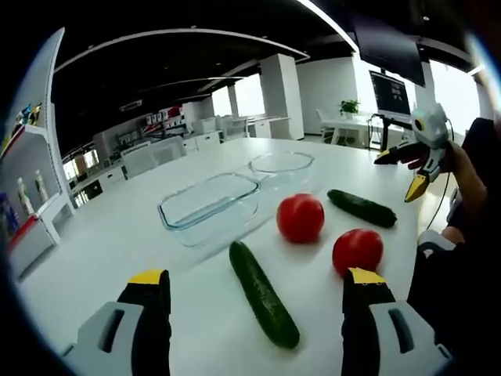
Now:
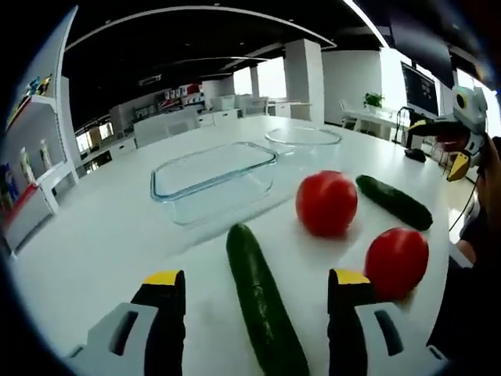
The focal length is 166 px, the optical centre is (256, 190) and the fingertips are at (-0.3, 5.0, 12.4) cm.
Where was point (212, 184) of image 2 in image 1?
[212, 214]
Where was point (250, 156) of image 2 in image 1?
[237, 185]
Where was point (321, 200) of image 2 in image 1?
[294, 217]
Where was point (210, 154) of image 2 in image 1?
[204, 186]
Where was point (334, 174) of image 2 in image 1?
[303, 195]
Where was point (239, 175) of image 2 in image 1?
[231, 204]
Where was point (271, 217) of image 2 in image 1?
[259, 233]
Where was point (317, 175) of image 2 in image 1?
[290, 197]
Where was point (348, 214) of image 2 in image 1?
[317, 224]
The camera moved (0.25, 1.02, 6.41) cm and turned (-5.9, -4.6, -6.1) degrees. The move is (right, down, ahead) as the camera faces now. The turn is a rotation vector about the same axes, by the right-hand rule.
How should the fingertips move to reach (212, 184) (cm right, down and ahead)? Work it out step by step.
Match in image 1: (212, 214)
Lens distortion: small
Corrected for the turn = (212, 214) rotated by (5.9, 4.6, 6.1) degrees = (225, 193)
Parallax in x = 225 - 212 = 13 px
Pixels from centre = 225 - 256 = -31 px
Depth = (focal length × move right - pixels from centre × move ahead) / parallax = (166 × 0.25 - (-31) × 6.41) / 13 = (41.5 - (-198.71)) / 13 = 240.21 / 13 = 18.5 cm
Right of the camera = (x - centre x) × depth / focal length = (212 - 256) × 18.5 / 166 = -4.9 cm
Down from the camera = (y - centre y) × depth / focal length = (184 - 190) × 18.5 / 166 = -0.7 cm
From the fingertips = (right, down, depth) - fingertips = (-4.9, -0.7, 18.5) - (-0.3, 5.0, 12.4) = (-4.6, -5.7, 6.1) cm
Would closing now pinch that exact spot? no
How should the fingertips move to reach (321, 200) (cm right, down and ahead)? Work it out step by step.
Match in image 1: (294, 217)
Lens distortion: too large to triangulate
Depth by eye ≈ 15.5 cm
Right of the camera ≈ 6.4 cm
Down from the camera ≈ 1.0 cm
From the fingertips = (right, down, depth) - fingertips = (6.4, 1.0, 15.5) - (-0.3, 5.0, 12.4) = (6.7, -4.0, 3.1) cm
Would closing now pinch that exact spot? no
